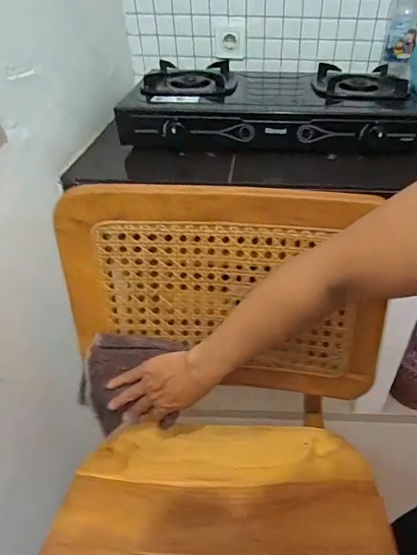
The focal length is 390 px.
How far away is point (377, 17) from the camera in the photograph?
0.997m

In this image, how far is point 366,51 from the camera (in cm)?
104.5

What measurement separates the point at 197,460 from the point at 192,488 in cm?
4.1

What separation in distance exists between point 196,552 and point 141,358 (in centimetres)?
25.0

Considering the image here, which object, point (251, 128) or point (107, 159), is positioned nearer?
point (251, 128)

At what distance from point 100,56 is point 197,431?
45.69 inches

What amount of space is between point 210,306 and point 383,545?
361 mm

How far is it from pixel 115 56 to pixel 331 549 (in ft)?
4.453

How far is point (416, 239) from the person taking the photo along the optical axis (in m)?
0.222

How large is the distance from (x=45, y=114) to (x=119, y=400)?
0.522 metres

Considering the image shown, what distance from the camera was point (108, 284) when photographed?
467 mm

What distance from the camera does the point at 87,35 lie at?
4.074 feet

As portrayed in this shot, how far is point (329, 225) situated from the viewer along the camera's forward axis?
15.93 inches

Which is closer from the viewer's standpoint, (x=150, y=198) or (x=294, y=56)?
(x=150, y=198)

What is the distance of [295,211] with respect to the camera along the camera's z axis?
0.408 meters

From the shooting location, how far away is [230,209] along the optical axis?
1.381 feet

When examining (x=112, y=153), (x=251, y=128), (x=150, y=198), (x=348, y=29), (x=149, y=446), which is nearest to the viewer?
(x=150, y=198)

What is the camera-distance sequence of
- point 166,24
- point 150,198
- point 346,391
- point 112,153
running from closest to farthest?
point 150,198 → point 346,391 → point 112,153 → point 166,24

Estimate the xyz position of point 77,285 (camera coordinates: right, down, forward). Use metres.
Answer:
(-0.149, 0.010, 0.470)

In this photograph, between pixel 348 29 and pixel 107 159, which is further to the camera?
pixel 348 29

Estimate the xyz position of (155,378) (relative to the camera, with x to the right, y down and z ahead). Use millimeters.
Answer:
(-61, 122, 478)

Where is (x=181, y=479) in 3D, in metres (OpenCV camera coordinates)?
(-0.036, 0.290, 0.559)

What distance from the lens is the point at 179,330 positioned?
490 mm
